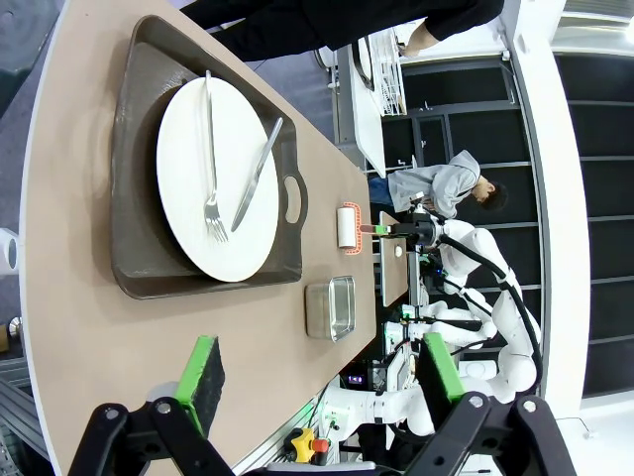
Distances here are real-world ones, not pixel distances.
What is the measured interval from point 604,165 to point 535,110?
104.0 cm

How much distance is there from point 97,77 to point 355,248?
739mm

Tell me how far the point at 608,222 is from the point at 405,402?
144.82 inches

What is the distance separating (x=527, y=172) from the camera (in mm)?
3638

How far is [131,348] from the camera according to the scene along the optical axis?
29.9cm

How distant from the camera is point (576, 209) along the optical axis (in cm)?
320.8

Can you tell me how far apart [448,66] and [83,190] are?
189.84 inches

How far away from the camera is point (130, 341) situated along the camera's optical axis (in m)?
0.30

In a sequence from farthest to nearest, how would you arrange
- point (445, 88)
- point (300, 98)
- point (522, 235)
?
point (445, 88)
point (522, 235)
point (300, 98)

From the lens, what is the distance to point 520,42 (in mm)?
3410

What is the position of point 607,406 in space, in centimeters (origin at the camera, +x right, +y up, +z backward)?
(345.2, -191.9, -292.2)

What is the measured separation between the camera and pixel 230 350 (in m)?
0.45

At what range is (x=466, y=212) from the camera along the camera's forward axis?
3.93m

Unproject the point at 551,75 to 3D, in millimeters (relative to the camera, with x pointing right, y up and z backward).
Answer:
(2776, 1974, -3282)

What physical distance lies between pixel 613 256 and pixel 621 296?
47.2 centimetres

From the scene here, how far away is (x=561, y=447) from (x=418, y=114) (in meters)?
4.68

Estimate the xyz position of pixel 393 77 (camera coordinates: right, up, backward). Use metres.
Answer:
(0.452, 0.959, -1.908)

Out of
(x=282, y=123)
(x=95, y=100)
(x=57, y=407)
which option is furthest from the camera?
(x=282, y=123)

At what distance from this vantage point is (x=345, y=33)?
0.94m

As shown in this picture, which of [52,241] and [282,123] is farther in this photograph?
[282,123]

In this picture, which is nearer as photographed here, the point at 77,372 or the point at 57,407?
the point at 57,407

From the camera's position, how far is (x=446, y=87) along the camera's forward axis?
4103 mm
